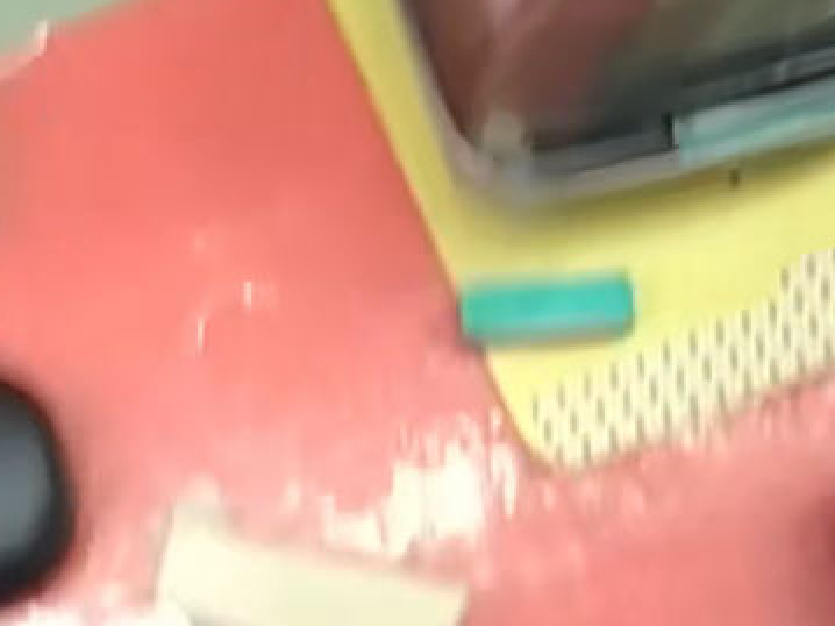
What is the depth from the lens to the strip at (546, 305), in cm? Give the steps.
Edge pixels: (458, 316), (635, 305)
Physical size across the view ≈ 4.2 cm
Apparent size = √((635 − 458)² + (316 − 305)²) = 177 px
Focal length ≈ 1390 px
Depth = focal length × physical size ÷ apparent size = 1390 × 4.2 ÷ 177 = 33.0 cm
